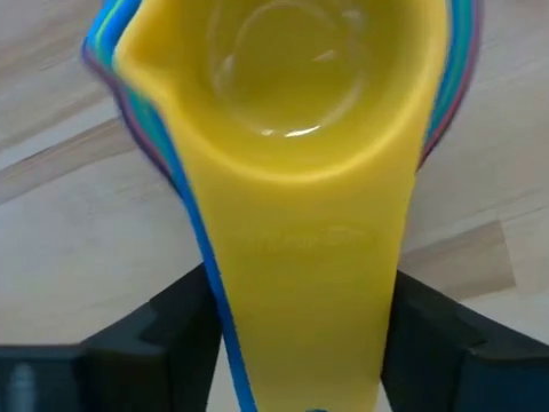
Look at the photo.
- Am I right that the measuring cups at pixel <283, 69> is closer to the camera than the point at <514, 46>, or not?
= Yep.
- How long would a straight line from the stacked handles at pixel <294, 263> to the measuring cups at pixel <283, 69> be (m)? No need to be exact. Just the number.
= 0.04
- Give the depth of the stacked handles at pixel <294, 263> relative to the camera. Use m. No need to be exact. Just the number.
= 0.08
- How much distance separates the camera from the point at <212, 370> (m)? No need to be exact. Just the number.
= 0.09
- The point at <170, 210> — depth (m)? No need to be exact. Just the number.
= 0.15
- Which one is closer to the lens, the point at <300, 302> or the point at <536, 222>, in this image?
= point at <300, 302>
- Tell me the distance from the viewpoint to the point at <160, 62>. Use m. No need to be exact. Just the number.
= 0.07
